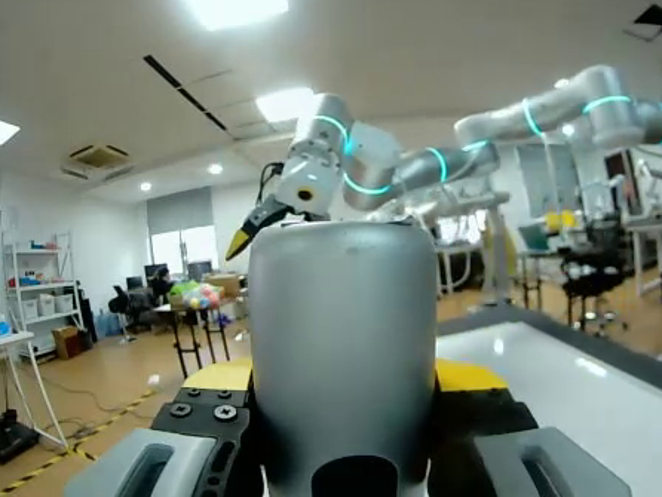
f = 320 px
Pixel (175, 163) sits 4.1 meters from the camera.
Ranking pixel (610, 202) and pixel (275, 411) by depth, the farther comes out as pixel (610, 202).
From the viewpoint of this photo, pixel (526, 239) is 2.3 meters away.
